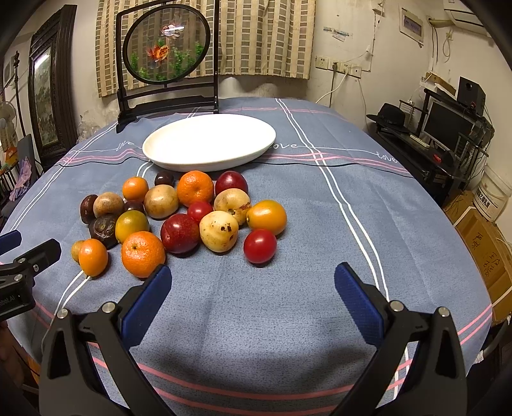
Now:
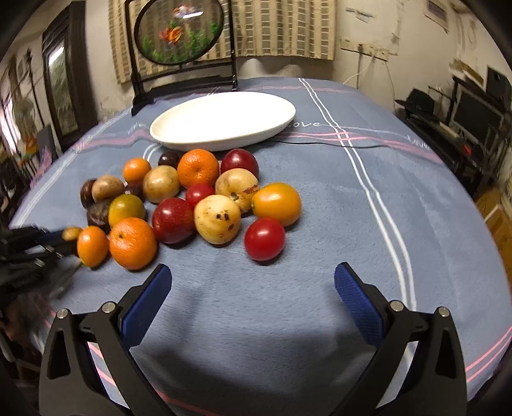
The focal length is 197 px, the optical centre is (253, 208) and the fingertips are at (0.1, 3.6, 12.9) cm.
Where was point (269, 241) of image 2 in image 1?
[265, 247]
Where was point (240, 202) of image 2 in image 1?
[236, 216]
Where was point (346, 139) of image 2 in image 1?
[321, 159]
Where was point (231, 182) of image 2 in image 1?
[229, 200]
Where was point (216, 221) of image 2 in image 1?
[221, 232]
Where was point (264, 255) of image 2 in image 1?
[260, 258]
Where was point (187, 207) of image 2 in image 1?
[193, 222]
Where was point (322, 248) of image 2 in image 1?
[305, 251]
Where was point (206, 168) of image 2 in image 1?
[204, 187]
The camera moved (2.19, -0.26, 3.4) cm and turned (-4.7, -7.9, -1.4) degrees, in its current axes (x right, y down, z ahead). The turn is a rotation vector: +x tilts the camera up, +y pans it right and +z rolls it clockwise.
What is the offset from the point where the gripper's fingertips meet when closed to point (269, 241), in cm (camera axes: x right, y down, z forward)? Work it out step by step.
In image 1: (265, 247)
Lens distortion: small
Corrected for the turn = (265, 247) rotated by (4.7, 7.9, 1.4) degrees = (292, 232)
Disparity in x = 292 - 269 = 23 px
Pixels from centre = 292 - 253 = 39 px
Depth = (focal length * move right - pixels from centre * move ahead) / disparity = (197 * 2.19 - 39 * 3.4) / 23 = (431.43 - 132.6) / 23 = 298.83 / 23 = 13.0 cm
Right of the camera = (x - centre x) * depth / focal length = (269 - 253) * 13.0 / 197 = 1.1 cm
Down from the camera = (y - centre y) * depth / focal length = (241 - 208) * 13.0 / 197 = 2.2 cm
From the fingertips = (right, down, depth) - fingertips = (1.1, 2.2, 13.0) - (0.1, 3.6, 12.9) = (1.0, -1.4, 0.1) cm
Would the fingertips close on that exact spot? maybe
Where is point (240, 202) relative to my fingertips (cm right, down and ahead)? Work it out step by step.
In image 1: (236, 216)
Lens distortion: small
Corrected for the turn = (236, 216) rotated by (4.7, 7.9, 1.4) degrees = (263, 200)
Disparity in x = 263 - 240 = 23 px
Pixels from centre = 263 - 253 = 10 px
Depth = (focal length * move right - pixels from centre * move ahead) / disparity = (197 * 2.19 - 10 * 3.4) / 23 = (431.43 - 34) / 23 = 397.43 / 23 = 17.3 cm
Right of the camera = (x - centre x) * depth / focal length = (240 - 253) * 17.3 / 197 = -1.1 cm
Down from the camera = (y - centre y) * depth / focal length = (202 - 208) * 17.3 / 197 = -0.5 cm
From the fingertips = (right, down, depth) - fingertips = (-1.1, -0.5, 17.3) - (0.1, 3.6, 12.9) = (-1.2, -4.1, 4.4) cm
Would the fingertips close on that exact spot? no
